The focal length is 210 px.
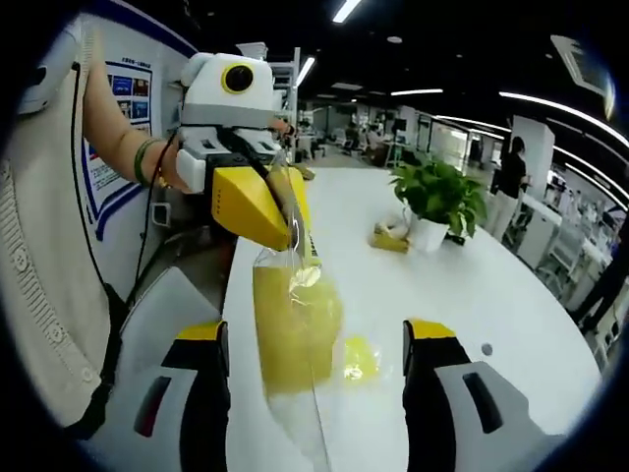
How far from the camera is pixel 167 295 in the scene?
1.004 feet

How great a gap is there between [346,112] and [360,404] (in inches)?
260.72

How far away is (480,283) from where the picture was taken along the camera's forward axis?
1.714 ft

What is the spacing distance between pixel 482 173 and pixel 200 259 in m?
5.86

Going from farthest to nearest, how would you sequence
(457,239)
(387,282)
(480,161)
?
(480,161)
(457,239)
(387,282)

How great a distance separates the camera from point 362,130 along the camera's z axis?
18.487 feet

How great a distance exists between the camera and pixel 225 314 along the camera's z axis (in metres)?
0.43

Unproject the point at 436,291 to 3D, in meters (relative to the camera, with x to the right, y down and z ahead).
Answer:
(0.349, 0.172, 0.510)

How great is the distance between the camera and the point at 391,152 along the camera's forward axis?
17.274 ft

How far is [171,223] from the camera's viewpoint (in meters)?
1.59

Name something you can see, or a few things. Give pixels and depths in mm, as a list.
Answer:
- single white desk [472,295]: 483 mm

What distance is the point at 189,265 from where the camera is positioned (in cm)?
166.7

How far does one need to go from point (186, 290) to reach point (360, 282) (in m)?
0.44

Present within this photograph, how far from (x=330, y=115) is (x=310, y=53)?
2.72 metres

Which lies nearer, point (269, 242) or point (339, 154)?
point (269, 242)

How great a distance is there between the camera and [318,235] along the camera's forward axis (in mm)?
761

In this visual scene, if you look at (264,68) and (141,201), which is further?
(141,201)

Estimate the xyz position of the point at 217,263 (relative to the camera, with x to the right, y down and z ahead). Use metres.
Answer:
(-0.910, 0.284, 1.750)
